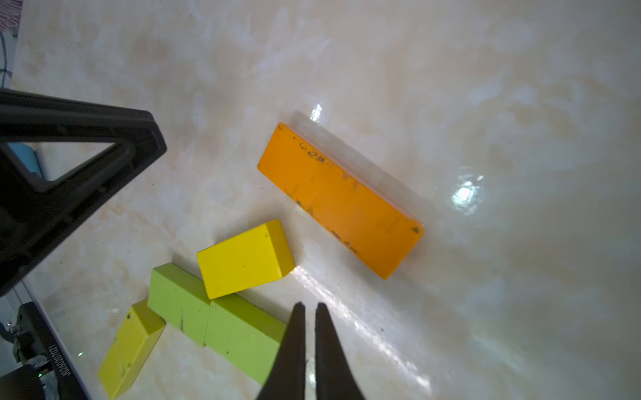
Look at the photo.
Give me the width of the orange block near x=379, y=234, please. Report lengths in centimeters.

2.8

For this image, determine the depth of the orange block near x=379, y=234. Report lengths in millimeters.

104

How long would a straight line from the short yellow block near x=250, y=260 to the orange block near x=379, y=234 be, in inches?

3.0

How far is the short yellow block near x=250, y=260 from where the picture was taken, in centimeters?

13.2

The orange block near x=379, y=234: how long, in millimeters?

88

